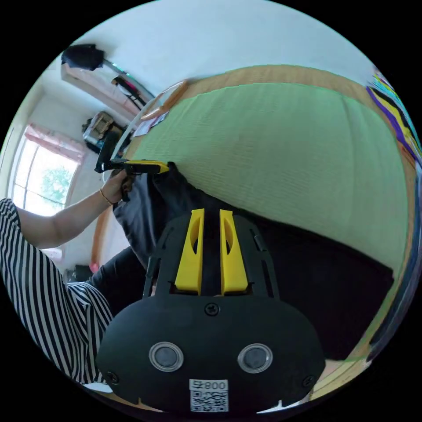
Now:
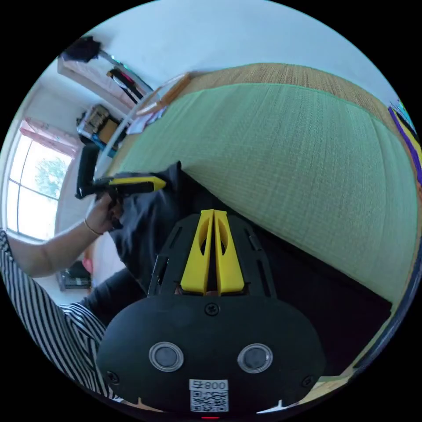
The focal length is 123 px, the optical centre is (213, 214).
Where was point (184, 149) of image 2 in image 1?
[182, 142]
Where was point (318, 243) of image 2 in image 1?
[279, 187]
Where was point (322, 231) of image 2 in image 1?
[282, 179]
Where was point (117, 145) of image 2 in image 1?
[122, 150]
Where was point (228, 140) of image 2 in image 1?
[213, 131]
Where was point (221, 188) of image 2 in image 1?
[207, 163]
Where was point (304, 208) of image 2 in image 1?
[266, 165]
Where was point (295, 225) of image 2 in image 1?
[259, 177]
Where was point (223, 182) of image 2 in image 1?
[208, 159]
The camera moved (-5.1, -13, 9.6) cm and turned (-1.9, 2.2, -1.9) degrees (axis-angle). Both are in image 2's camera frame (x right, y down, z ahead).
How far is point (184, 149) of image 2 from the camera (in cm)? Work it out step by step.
Match in image 1: (182, 142)
Lens distortion: too large to triangulate
Depth by eye ≈ 41.7 cm
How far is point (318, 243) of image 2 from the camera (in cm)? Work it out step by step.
Match in image 1: (279, 187)
Lens distortion: too large to triangulate
Depth by eye ≈ 19.3 cm
